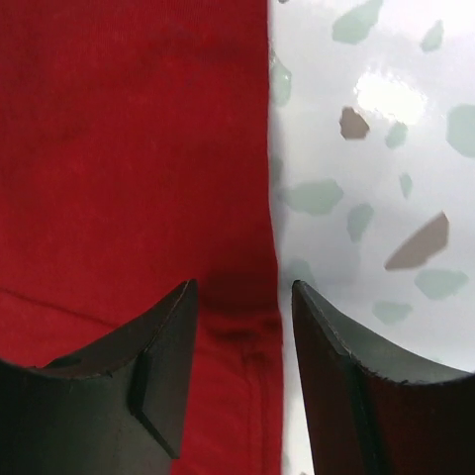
Operator: Robot, how far are your fingertips from the red cloth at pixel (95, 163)? Use a full sentence.
Robot: The red cloth lies roughly 0.072 m from the fingertips.
